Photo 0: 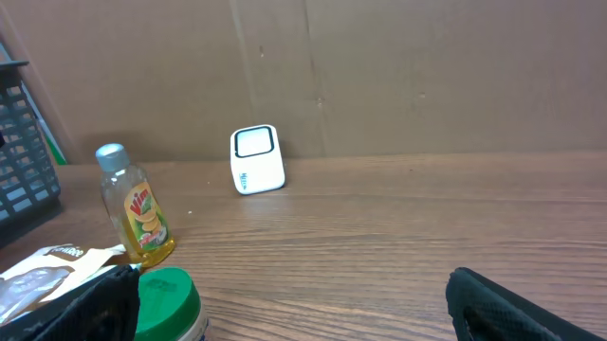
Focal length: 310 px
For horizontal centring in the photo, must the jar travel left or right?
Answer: right
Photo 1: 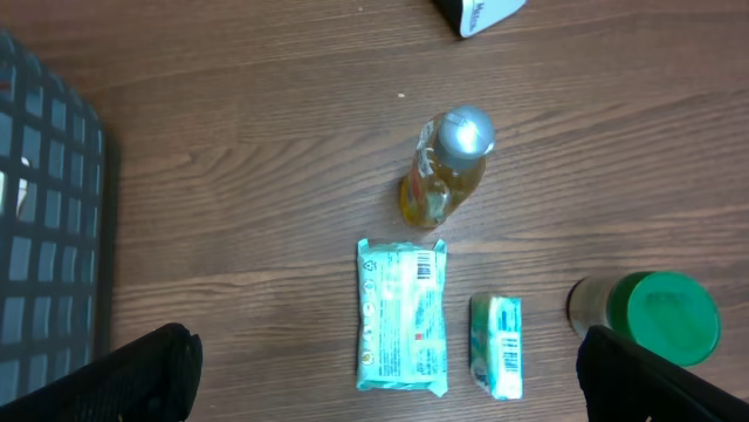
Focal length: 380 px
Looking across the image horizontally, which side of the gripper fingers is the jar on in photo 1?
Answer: right
